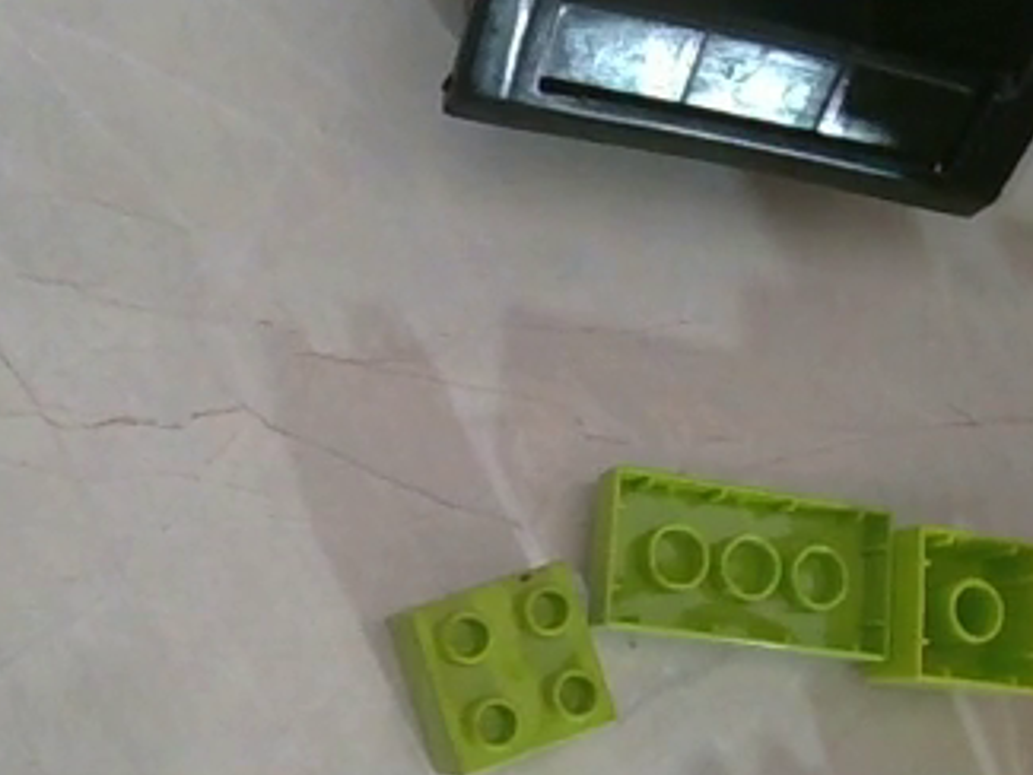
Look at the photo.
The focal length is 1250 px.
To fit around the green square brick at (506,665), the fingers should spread 3.5 cm.
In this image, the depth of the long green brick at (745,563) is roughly 25.5 cm.
